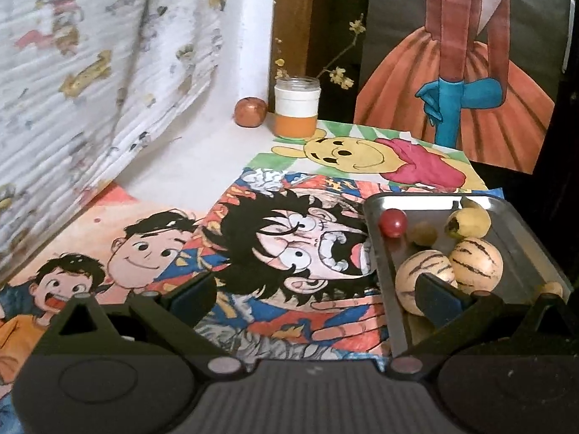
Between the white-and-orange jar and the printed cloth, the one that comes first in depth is the printed cloth.
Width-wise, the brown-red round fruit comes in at 6 cm.
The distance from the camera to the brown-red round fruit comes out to 58 cm.
